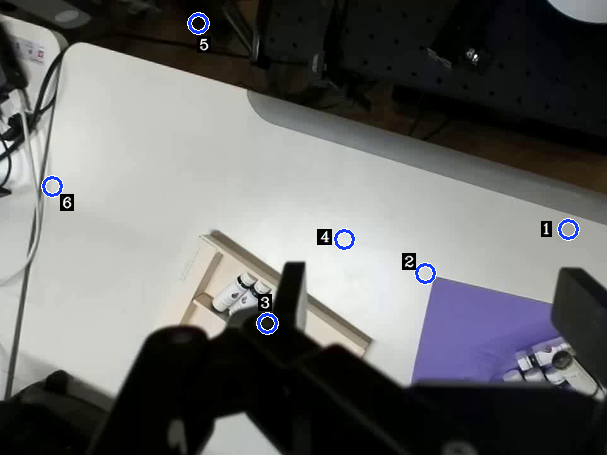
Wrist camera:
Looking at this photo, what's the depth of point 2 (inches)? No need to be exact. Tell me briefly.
I'd estimate 24 in.

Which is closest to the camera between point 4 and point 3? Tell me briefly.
The nearer one is point 3.

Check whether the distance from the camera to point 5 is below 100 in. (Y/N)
Y

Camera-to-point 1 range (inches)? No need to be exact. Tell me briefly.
Somewhere near 21 in.

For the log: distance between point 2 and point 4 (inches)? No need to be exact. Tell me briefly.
My estimate is 5 in.

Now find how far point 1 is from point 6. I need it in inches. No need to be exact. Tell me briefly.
My estimate is 30 in.

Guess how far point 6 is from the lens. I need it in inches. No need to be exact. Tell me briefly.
That's 30 in.

